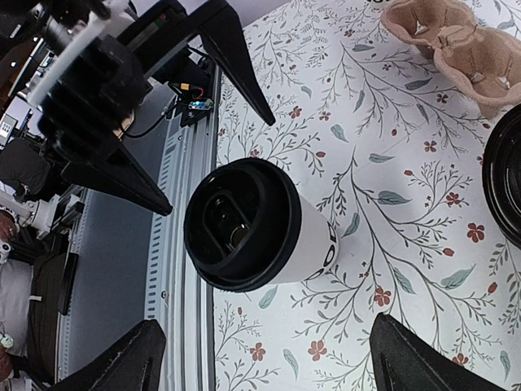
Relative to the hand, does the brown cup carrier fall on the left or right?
Right
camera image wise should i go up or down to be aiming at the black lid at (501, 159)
Up
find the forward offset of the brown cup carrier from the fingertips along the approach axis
7.2 inches
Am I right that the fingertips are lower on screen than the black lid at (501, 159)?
Yes
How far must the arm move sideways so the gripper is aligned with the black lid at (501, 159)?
5.8 inches right
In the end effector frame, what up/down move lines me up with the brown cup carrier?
5.1 inches up
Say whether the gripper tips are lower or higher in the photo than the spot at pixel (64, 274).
Lower
